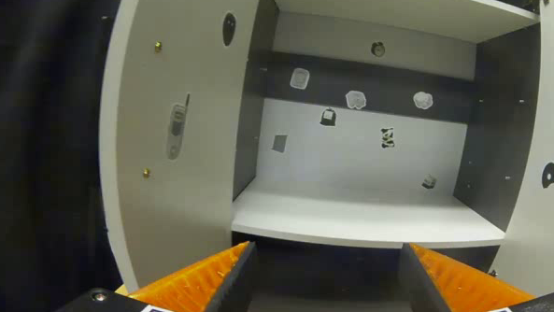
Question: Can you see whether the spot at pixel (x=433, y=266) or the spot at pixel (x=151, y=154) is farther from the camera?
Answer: the spot at pixel (x=151, y=154)

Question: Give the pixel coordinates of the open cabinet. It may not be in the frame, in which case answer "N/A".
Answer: (x=380, y=58)

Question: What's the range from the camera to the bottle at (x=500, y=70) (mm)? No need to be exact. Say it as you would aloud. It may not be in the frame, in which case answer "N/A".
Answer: N/A

